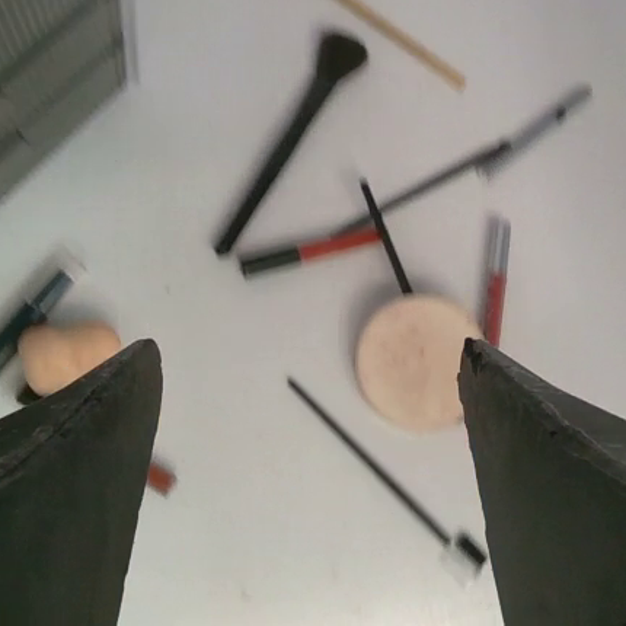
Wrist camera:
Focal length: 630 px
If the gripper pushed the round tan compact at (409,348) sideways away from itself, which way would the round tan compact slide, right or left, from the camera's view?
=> right
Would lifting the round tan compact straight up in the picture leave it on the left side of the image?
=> no
